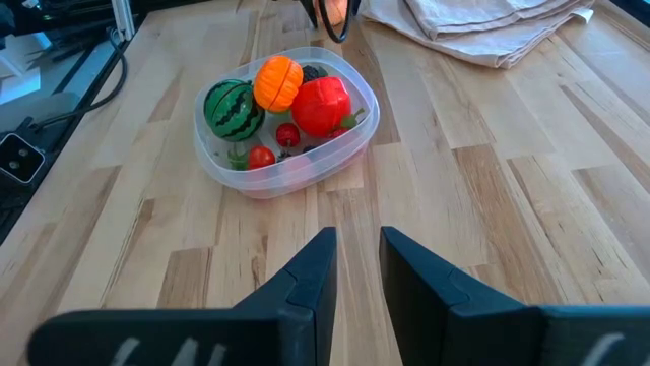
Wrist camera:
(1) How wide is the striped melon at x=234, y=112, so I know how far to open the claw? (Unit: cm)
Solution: 4.8 cm
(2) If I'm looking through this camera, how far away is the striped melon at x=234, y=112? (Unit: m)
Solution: 0.300 m
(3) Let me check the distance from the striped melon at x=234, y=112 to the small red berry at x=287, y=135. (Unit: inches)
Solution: 2.1 in
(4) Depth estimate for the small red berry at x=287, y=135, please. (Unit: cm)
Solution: 31.5 cm
